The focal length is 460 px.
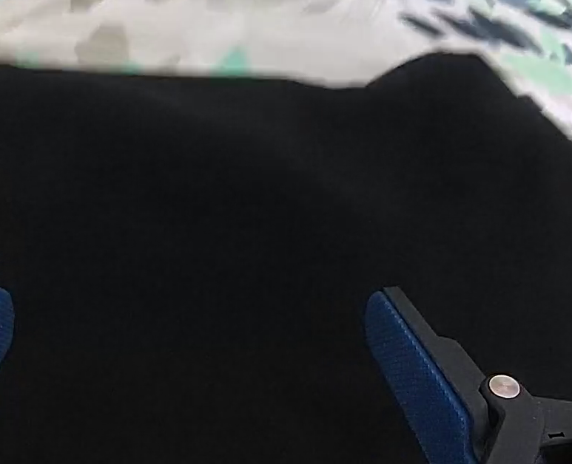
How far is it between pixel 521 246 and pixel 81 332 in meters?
0.161

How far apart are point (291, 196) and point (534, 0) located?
26.9 cm

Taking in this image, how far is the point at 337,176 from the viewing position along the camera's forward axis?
16.5cm

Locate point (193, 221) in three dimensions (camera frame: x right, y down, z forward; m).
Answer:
(-0.030, -0.003, 0.148)

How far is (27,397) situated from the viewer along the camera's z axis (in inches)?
4.67

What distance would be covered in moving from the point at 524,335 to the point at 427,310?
42 millimetres

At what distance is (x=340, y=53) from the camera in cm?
21.6

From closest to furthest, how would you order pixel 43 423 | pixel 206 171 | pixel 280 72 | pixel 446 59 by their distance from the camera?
pixel 43 423
pixel 206 171
pixel 446 59
pixel 280 72

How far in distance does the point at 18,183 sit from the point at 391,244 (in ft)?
0.415

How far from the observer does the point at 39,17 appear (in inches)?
8.16

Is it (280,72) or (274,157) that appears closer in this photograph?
(274,157)

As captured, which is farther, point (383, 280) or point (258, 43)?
point (258, 43)

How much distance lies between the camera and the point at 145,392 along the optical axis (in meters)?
0.127

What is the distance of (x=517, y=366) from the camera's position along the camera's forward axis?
14.5 cm

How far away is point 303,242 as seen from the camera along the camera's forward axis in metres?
0.154

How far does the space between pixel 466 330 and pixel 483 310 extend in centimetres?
1.0

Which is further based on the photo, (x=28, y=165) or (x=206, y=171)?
(x=206, y=171)

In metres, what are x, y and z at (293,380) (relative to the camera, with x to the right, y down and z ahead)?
(0.004, 0.046, 0.136)

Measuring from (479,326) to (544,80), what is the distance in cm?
16.7

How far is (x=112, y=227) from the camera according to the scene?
13.8 cm

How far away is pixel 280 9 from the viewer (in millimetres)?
227

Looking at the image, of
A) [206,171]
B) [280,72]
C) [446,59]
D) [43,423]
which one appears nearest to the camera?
[43,423]

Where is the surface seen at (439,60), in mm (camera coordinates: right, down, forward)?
(67, -68, 175)
